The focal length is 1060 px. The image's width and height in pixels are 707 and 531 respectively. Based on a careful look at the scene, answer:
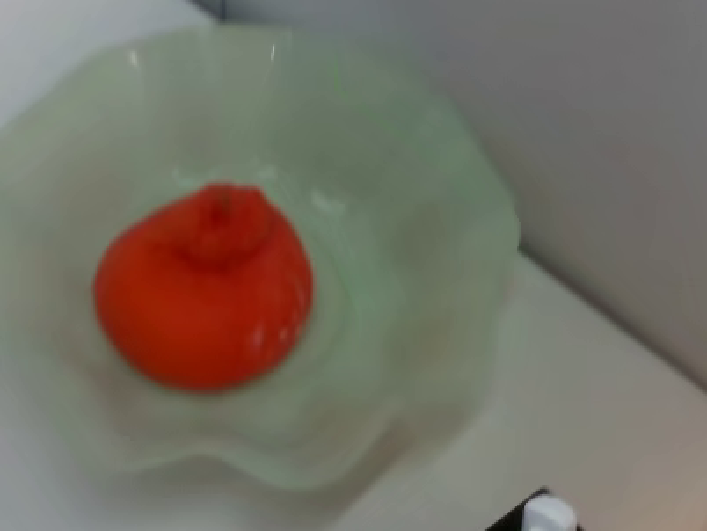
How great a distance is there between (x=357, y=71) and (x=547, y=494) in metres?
0.234

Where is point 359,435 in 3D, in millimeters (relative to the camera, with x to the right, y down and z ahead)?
(2, 61, 383)

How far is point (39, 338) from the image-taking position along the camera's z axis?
1.321 ft

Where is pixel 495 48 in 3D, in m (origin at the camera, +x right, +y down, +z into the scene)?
(0.058, -0.089, 0.441)

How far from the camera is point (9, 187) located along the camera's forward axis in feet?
1.396

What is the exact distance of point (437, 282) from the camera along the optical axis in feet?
1.481

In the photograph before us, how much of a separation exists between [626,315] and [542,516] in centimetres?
19.0

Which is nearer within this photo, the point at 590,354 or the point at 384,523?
the point at 384,523

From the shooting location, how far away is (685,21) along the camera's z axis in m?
0.368

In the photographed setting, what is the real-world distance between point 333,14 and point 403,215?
106 mm

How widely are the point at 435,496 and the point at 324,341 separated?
8.1 cm

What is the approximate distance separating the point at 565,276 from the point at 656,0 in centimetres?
15.3

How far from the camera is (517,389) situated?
17.93 inches

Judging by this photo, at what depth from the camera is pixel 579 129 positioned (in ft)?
1.420

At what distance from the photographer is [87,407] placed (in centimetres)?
39.2

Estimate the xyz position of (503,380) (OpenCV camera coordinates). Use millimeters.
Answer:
(65, 50, 457)

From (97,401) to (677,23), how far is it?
249 mm

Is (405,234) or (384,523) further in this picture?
(405,234)

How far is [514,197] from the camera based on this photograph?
484mm

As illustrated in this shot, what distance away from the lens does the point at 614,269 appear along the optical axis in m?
0.463
